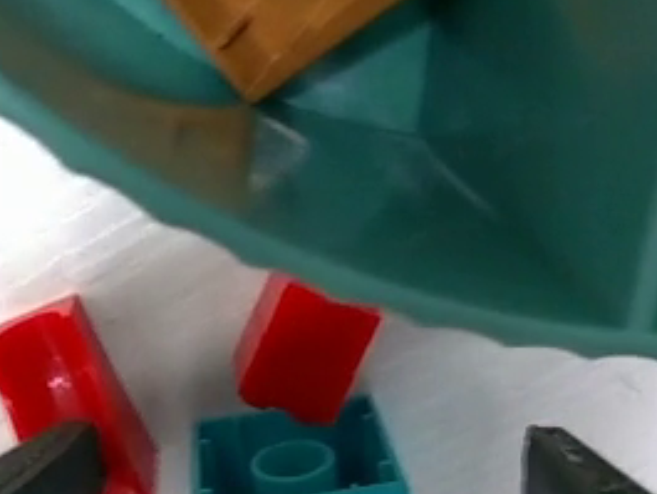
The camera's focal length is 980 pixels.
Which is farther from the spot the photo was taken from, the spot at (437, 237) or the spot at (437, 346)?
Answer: spot at (437, 346)
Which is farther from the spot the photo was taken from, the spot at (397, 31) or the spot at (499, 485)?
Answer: spot at (499, 485)
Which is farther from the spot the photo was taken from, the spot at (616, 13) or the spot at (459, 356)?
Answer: spot at (459, 356)
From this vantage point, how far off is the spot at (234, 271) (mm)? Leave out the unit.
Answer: 158
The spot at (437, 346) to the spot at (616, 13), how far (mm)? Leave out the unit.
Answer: 102
